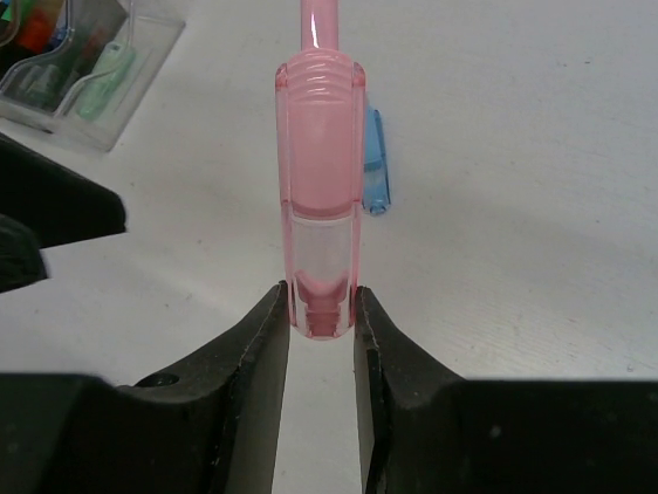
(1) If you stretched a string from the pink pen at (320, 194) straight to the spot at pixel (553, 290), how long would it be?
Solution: About 212 mm.
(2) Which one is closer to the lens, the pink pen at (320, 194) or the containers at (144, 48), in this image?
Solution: The pink pen.
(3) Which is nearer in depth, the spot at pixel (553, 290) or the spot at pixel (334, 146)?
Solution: The spot at pixel (334, 146).
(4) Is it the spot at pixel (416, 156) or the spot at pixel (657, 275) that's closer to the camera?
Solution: The spot at pixel (657, 275).
